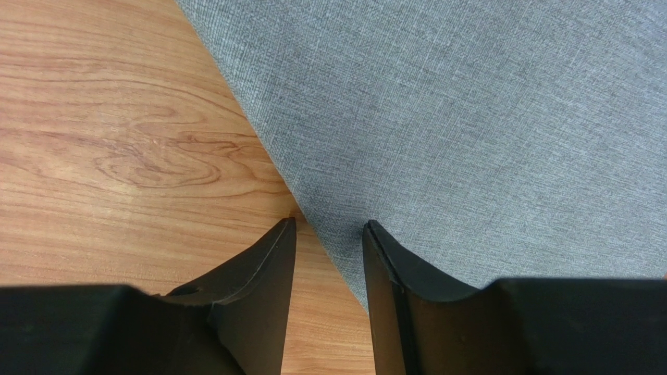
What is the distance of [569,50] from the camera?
0.146 meters

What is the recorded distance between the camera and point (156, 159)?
13.1 centimetres

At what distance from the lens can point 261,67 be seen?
0.122 m

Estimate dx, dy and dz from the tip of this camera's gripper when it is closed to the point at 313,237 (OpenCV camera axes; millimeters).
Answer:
(-7, 7, 8)

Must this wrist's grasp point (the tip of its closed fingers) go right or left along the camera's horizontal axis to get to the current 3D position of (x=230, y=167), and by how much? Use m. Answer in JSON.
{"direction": "left", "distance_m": 0.040}

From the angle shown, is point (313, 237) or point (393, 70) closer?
point (393, 70)

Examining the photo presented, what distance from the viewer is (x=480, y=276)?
0.181m

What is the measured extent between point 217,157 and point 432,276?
95 millimetres

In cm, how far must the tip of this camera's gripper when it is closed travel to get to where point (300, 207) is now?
1.5

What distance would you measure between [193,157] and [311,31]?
0.066 metres

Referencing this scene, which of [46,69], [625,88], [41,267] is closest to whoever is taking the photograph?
[46,69]

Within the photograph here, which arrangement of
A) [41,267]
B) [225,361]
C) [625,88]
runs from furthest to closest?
[625,88], [41,267], [225,361]

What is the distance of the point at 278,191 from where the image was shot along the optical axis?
0.146 metres

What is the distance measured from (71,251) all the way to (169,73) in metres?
0.085

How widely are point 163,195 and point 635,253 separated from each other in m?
0.264

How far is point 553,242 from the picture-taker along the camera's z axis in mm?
183

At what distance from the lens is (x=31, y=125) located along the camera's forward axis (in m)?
0.119

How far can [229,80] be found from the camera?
12.2 centimetres

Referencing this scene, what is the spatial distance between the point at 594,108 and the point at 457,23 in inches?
3.33

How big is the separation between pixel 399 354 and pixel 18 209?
149 millimetres

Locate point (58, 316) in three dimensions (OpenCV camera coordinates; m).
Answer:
(-0.027, 0.013, 0.033)

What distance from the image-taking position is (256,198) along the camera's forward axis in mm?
145

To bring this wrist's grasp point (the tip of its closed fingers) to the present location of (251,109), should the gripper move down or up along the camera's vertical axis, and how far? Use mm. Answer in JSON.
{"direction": "up", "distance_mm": 46}

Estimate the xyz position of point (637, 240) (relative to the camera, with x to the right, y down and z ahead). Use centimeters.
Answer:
(18.3, 3.2, 19.8)

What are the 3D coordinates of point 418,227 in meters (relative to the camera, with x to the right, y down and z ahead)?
(0.043, 0.020, 0.163)

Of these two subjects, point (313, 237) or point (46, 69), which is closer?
point (46, 69)

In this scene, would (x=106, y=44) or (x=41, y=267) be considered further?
(x=41, y=267)
